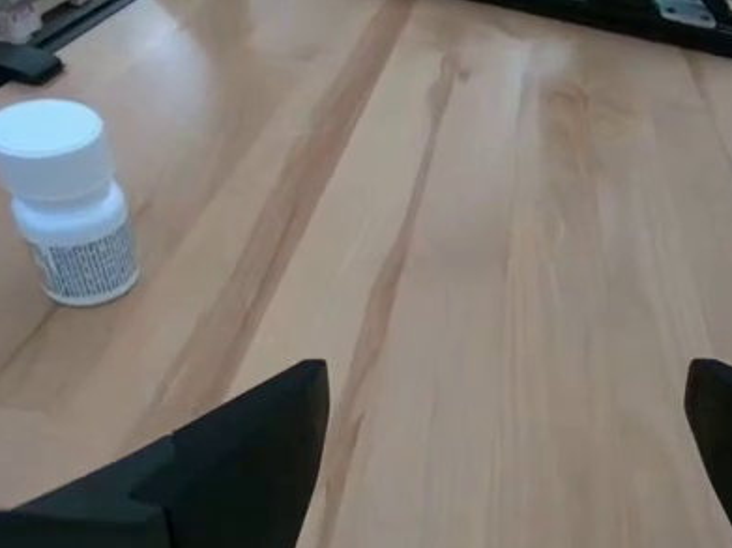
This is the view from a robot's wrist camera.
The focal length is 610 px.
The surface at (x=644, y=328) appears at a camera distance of 250 mm.
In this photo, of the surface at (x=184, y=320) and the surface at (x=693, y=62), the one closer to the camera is the surface at (x=184, y=320).
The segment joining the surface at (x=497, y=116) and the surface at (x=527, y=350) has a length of 190 mm.
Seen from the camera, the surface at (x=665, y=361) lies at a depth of 238 mm.
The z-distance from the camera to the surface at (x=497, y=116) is 374 mm.
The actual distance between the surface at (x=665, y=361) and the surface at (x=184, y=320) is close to 193 mm.
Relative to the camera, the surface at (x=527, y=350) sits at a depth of 237 mm.
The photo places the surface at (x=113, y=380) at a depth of 216 mm.
